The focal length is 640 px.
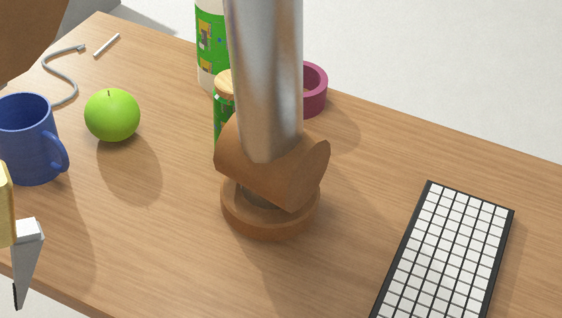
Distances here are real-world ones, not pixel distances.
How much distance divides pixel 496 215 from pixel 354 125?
26.8 cm

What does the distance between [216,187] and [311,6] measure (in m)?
1.740

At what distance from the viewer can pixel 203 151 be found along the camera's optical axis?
981mm

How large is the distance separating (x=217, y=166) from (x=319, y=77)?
297 millimetres

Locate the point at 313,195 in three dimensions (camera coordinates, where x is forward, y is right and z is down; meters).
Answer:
(0.882, 0.044, 0.051)

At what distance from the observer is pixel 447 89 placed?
2204 millimetres

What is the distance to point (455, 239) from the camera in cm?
86.8

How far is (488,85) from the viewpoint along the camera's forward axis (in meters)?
2.231

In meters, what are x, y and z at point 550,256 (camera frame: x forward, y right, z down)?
(0.873, 0.367, 0.133)

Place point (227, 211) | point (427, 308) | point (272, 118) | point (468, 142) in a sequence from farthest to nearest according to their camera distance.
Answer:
point (468, 142) > point (227, 211) > point (427, 308) > point (272, 118)

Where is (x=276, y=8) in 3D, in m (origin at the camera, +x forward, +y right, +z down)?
(0.610, -0.004, -0.143)

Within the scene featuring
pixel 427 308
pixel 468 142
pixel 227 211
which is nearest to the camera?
pixel 427 308

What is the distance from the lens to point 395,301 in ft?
2.586

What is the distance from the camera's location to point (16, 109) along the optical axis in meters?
0.910

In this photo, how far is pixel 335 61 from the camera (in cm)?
228.1

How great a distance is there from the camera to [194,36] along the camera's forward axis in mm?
2343

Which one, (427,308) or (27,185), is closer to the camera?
(427,308)

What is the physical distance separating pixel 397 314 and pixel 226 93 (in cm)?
35.9

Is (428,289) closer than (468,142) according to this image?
Yes

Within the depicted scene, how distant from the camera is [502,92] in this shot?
2208 millimetres

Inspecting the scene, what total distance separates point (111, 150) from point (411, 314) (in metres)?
0.501

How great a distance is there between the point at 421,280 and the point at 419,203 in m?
0.136
